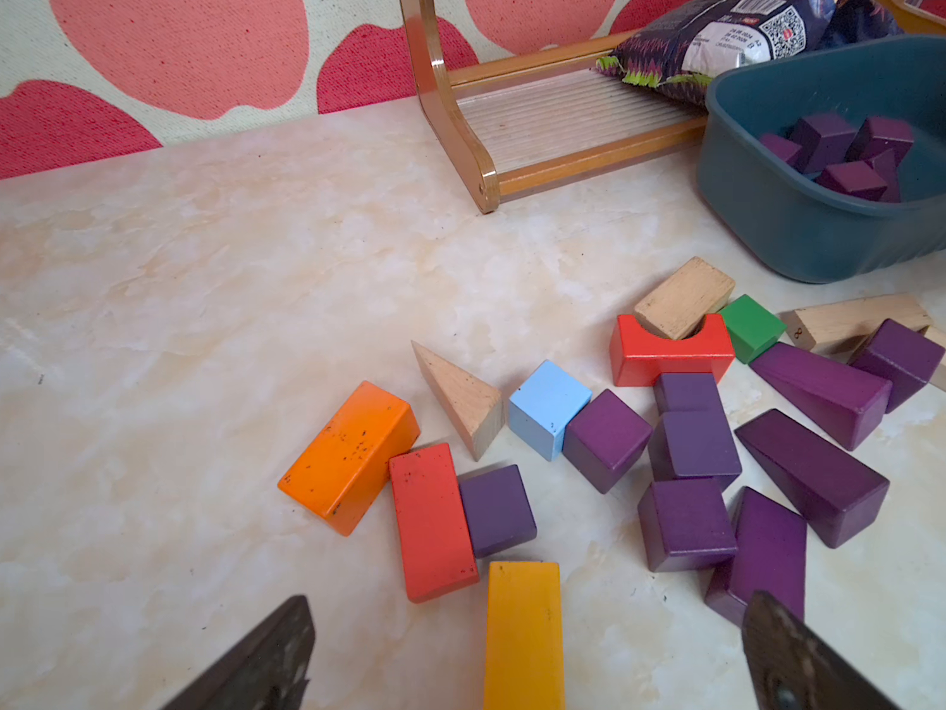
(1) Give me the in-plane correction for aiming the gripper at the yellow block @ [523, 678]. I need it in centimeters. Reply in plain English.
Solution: About 0.1 centimetres to the right and 7.5 centimetres down.
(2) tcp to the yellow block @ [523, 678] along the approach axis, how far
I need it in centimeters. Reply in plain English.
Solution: It's 2.8 centimetres.
